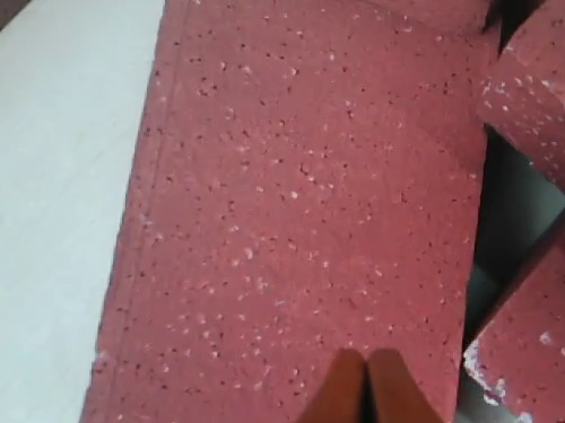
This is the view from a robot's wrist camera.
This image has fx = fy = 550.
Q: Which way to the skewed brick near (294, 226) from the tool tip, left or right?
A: To grasp the skewed brick, the jaws have to slide left.
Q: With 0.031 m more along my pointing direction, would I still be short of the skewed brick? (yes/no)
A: yes
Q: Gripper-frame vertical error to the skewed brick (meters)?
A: In the wrist camera image, the vertical offset of the skewed brick from the gripper's pointing line is 0.012 m up.
